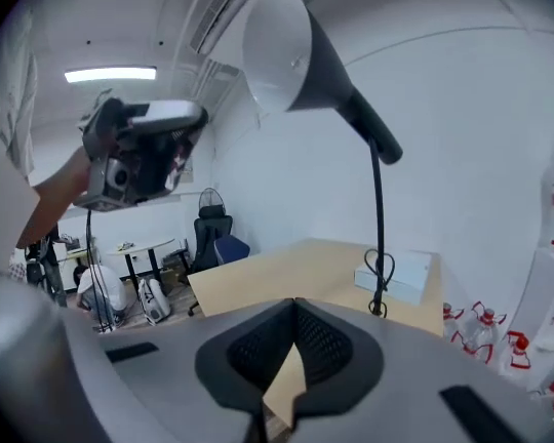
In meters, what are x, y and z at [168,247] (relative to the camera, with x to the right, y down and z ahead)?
(-2.078, 0.481, 2.698)

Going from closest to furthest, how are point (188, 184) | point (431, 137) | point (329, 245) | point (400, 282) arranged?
point (400, 282) → point (431, 137) → point (329, 245) → point (188, 184)

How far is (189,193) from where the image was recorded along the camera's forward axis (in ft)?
9.42

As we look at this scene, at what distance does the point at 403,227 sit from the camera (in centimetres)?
76.5

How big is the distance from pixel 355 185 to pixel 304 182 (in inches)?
18.79

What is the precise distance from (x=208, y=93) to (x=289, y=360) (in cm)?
337.1

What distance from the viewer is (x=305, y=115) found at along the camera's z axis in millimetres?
1214

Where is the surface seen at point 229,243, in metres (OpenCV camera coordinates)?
(-0.445, 0.202, 1.425)

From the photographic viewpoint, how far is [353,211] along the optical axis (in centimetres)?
102.3

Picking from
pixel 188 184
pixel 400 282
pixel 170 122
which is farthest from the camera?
pixel 188 184

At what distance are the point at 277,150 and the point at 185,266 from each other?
1634mm

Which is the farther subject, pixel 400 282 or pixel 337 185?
pixel 337 185

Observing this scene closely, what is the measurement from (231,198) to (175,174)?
248.9 cm

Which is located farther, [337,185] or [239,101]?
[239,101]

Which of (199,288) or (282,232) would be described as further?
(282,232)

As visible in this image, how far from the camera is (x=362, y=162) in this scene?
3.009 ft

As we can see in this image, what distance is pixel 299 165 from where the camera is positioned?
135.6cm

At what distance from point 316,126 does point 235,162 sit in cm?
150.7

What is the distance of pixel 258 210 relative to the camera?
6.488ft

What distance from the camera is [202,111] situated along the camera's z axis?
0.14 metres

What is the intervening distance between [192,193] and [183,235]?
834 mm

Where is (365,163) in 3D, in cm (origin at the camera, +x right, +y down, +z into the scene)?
(58.4, -39.6, 90.3)

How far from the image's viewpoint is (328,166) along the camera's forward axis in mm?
1125
